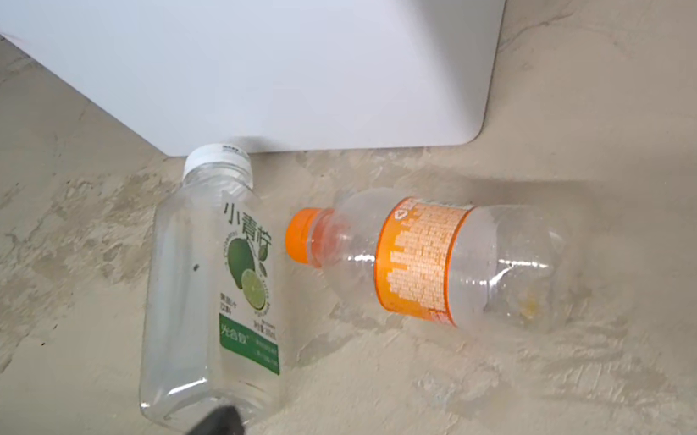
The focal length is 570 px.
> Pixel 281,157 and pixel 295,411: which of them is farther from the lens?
pixel 281,157
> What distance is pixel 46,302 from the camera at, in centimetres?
49 cm
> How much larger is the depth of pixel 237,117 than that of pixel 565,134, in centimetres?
8 cm
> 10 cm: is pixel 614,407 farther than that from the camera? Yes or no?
yes
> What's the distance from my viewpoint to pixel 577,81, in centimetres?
34 cm
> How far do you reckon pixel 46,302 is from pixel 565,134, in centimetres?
38 cm
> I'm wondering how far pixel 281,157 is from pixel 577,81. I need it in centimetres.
22 cm
